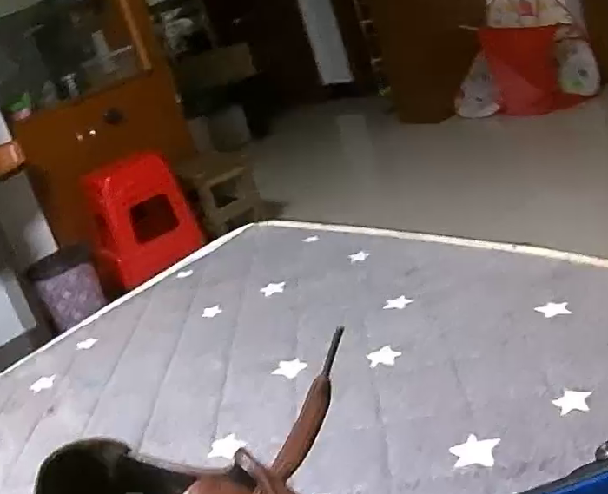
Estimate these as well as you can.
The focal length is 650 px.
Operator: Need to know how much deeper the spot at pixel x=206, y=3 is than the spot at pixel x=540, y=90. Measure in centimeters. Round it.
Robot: 118
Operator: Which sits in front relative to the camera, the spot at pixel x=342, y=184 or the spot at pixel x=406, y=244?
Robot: spot at pixel x=406, y=244
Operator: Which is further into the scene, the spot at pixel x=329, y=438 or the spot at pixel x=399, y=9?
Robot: spot at pixel x=399, y=9
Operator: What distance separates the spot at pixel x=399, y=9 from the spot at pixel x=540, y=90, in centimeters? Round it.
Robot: 92
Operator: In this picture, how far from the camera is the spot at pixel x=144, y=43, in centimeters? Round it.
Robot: 259
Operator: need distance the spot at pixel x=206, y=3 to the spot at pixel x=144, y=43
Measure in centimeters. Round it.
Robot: 233
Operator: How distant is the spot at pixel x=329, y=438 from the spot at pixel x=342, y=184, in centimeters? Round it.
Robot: 282
